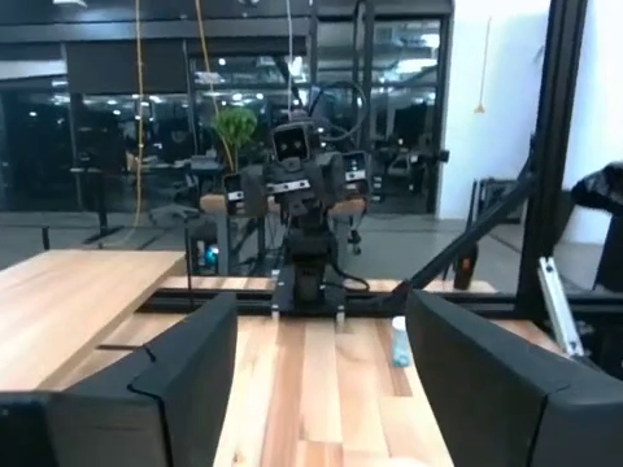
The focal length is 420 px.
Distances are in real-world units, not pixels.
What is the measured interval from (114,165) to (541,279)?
404.9cm

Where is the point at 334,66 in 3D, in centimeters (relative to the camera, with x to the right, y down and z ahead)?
(20.5, -156.0, 396.8)

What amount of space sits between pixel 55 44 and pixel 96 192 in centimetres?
144.2

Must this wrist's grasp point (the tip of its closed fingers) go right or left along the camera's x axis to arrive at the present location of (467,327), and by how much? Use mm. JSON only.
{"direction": "right", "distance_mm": 28}

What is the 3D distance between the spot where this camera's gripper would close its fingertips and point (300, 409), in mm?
399

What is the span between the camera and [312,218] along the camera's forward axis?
0.63 m

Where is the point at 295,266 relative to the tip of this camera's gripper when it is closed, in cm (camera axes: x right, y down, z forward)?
(-3.1, 3.5, 59.7)

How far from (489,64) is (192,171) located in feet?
9.70

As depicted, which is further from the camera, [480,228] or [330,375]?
[480,228]

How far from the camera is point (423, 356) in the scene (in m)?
0.10

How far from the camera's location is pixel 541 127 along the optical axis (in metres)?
0.65

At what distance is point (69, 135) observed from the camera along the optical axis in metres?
3.94

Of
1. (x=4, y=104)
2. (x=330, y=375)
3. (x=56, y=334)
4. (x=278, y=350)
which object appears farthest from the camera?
(x=4, y=104)

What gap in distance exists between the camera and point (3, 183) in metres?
3.99

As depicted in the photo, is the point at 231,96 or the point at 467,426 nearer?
the point at 467,426

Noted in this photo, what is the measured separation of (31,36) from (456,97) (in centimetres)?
410.1

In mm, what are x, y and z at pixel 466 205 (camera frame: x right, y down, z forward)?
(1560, -281, 4376)

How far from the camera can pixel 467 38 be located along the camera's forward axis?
13.360 ft

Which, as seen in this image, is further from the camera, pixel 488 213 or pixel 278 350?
pixel 488 213

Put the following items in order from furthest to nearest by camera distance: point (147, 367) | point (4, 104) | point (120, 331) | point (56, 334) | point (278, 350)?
1. point (4, 104)
2. point (120, 331)
3. point (278, 350)
4. point (56, 334)
5. point (147, 367)

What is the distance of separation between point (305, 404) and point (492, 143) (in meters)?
4.28

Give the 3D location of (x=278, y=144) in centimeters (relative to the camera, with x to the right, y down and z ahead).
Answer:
(-4.3, -11.4, 53.9)

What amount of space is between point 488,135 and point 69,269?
14.295 feet

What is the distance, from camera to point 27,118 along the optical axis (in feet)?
12.79

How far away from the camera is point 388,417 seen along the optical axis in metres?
0.46

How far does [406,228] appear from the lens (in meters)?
4.32

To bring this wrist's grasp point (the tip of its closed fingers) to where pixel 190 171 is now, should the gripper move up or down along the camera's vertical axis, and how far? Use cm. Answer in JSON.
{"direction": "up", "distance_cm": 56.8}
